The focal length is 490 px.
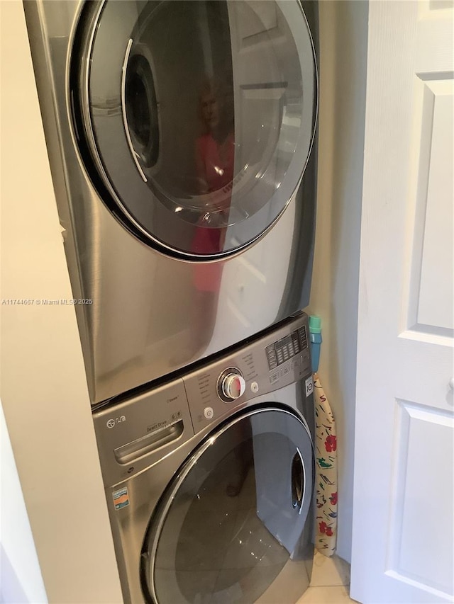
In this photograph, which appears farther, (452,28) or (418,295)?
(418,295)

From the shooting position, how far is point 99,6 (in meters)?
0.69

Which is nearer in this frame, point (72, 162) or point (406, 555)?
point (72, 162)

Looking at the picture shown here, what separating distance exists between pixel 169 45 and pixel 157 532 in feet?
2.96

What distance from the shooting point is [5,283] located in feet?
2.15

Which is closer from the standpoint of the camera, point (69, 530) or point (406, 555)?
point (69, 530)

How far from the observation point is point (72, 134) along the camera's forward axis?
2.35 feet

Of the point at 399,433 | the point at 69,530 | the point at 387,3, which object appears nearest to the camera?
the point at 69,530

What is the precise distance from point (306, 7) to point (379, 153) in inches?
13.2

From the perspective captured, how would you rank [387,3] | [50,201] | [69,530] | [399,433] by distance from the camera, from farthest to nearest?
[399,433], [387,3], [69,530], [50,201]

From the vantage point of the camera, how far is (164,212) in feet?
2.73

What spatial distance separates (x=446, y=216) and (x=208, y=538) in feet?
2.90

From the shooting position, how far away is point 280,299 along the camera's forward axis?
1.14 meters

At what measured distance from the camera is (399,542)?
1.32m

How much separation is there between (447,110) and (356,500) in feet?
3.29

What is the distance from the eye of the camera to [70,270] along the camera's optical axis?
2.52ft

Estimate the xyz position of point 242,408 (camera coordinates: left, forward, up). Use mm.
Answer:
(-34, 1099, -240)

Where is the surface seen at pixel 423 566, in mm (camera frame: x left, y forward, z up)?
(-520, 1287, -699)

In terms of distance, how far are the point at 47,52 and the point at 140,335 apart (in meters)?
0.46

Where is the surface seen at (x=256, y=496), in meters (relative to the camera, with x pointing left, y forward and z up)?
(-0.07, 1.20, -0.48)

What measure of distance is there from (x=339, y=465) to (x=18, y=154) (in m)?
1.27

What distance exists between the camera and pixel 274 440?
119cm

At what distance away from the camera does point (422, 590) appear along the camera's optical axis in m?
1.31
